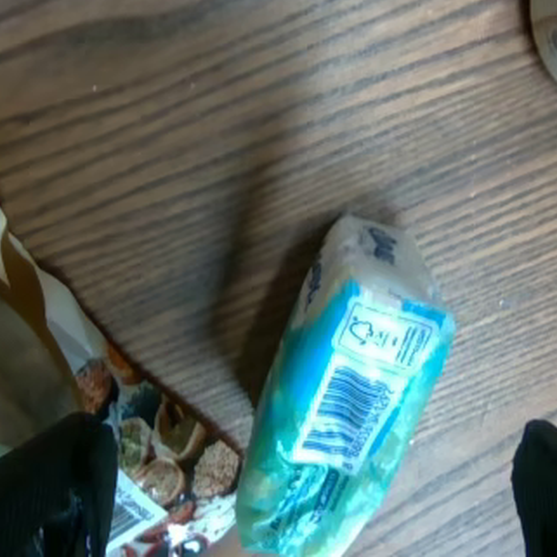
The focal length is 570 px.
The separation between the fingertips and the tissue packet @ 366,340 measures one inch.
